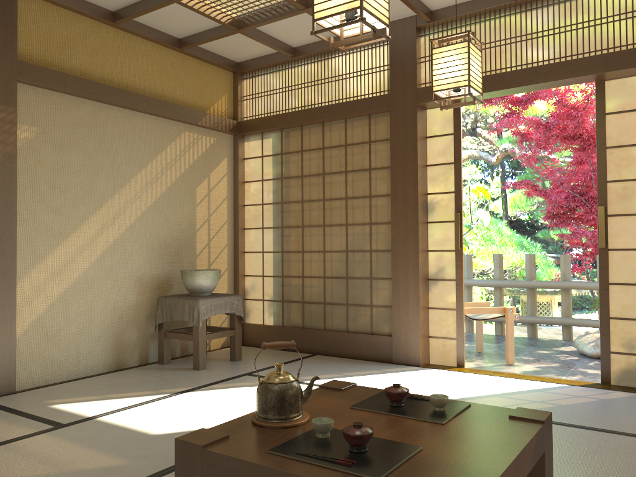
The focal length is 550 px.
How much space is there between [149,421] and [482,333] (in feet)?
12.4

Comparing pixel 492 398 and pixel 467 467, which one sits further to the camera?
pixel 492 398

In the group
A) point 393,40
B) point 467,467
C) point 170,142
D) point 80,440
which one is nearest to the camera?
point 467,467

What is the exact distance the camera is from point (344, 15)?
2283mm

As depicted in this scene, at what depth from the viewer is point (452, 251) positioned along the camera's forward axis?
4.71 m

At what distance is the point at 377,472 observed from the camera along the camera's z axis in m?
1.57

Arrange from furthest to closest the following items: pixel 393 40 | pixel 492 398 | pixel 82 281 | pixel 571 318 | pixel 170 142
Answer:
pixel 571 318, pixel 170 142, pixel 393 40, pixel 82 281, pixel 492 398

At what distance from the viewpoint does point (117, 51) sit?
471 cm

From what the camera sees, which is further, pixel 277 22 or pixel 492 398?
pixel 277 22

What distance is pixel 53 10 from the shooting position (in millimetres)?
4238

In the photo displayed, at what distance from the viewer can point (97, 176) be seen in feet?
14.9

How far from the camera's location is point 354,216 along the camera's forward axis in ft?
16.8

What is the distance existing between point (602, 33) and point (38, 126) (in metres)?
4.20

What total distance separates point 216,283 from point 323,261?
3.50 feet

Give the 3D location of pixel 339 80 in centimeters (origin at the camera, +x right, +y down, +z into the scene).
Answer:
(20, -151, 525)

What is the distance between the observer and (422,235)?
186 inches

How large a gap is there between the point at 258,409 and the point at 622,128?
343cm

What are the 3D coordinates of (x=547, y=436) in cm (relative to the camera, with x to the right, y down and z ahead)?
(85, 74, 205)

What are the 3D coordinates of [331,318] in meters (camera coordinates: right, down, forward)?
(0.13, 0.77, 5.25)

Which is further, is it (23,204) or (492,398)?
(23,204)

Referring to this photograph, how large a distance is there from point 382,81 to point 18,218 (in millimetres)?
3199

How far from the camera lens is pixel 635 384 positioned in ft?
12.9

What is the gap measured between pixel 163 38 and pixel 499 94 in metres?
3.01
